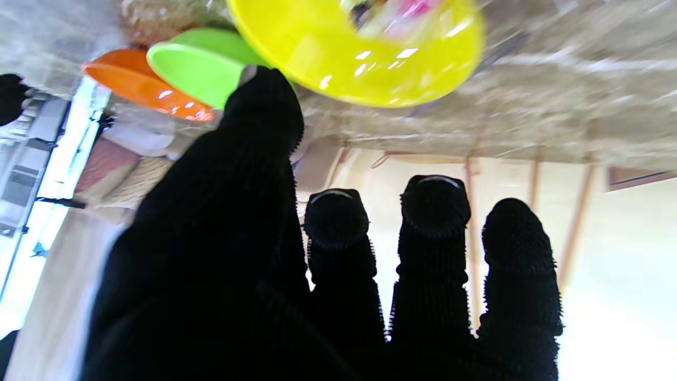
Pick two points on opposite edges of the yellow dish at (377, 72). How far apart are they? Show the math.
Actual size ≈ 15.1 cm
Opposite edges: (258, 53), (481, 53)
Size in pixels = 481 - 258 = 223 px
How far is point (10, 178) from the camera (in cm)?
165.7
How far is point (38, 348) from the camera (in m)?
0.776
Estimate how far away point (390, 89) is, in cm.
22.9
